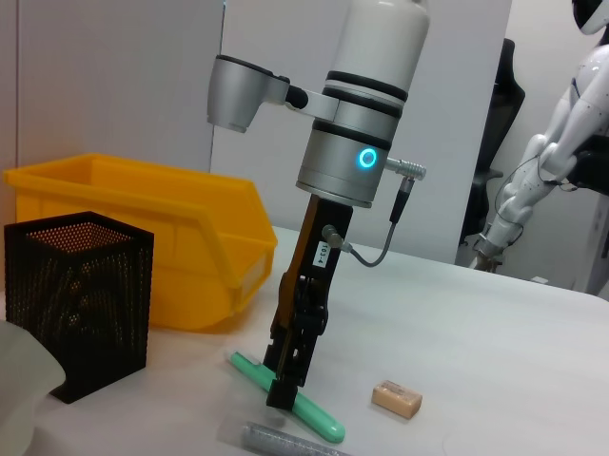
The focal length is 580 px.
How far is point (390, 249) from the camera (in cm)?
88.8
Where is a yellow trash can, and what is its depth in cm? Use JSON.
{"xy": [190, 256], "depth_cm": 48.9}
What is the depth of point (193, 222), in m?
0.477
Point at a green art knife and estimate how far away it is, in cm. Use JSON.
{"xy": [319, 419], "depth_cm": 40.2}
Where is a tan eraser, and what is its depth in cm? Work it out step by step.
Position in the image: (396, 399)
Opposite edges: (374, 388), (419, 408)
Apparent span = √((419 - 374)² + (408 - 388)²) = 49 px
True span ≈ 3.6 cm
Distance from the camera = focal length × true span / apparent span = 580 × 3.6 / 49 = 42.6 cm
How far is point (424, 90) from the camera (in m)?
0.820
